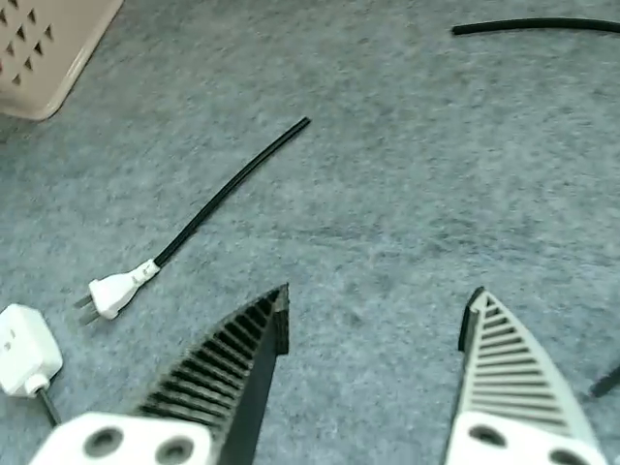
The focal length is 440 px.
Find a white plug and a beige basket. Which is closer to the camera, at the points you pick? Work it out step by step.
White plug: at (31, 358), depth ≈ 23.0 cm
Beige basket: at (50, 38), depth ≈ 32.4 cm
Depths: 23.0 < 32.4
Answer: white plug
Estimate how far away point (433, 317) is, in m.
0.20
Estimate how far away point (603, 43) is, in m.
0.24
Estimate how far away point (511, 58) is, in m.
0.25
